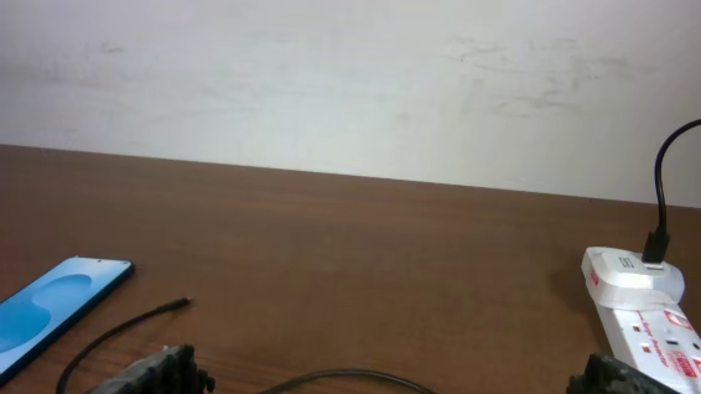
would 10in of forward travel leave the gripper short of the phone No
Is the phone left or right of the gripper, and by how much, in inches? 11.9in to the left
